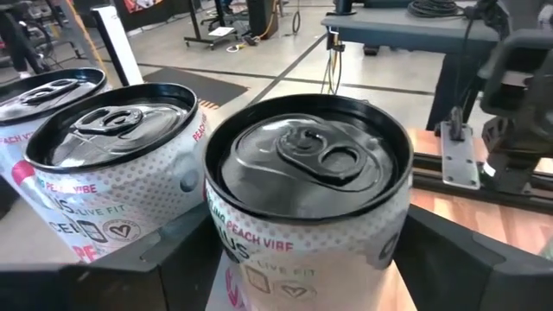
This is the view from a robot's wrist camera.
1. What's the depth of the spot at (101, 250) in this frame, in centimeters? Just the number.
9.7
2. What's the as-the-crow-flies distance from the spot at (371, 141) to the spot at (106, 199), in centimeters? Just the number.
8.1
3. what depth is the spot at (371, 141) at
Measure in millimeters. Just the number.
85
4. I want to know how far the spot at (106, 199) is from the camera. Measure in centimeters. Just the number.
8.2
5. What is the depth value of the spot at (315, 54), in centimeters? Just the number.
329.1
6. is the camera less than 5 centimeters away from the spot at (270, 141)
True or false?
false
